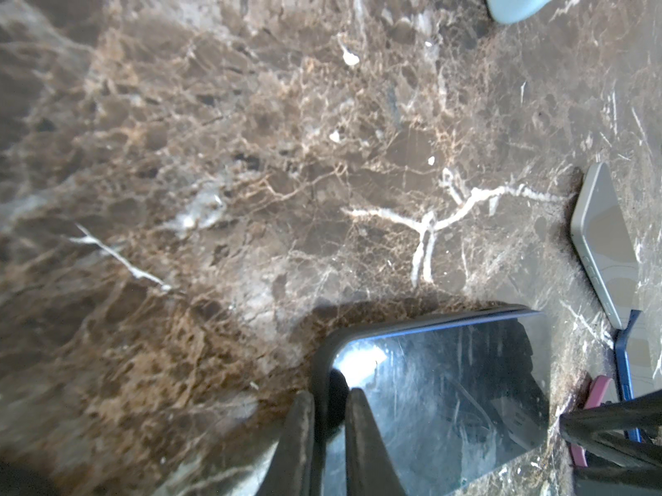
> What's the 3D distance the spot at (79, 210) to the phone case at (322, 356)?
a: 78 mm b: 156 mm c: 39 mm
a
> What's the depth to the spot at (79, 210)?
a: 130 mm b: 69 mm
b
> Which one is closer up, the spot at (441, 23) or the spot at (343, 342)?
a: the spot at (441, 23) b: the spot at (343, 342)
b
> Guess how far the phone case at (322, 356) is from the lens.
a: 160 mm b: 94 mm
b
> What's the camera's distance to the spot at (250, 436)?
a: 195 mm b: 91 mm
b
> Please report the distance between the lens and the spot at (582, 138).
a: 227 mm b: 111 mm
a
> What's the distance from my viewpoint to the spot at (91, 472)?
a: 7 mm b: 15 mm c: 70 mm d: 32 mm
c
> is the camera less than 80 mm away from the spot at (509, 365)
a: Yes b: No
b
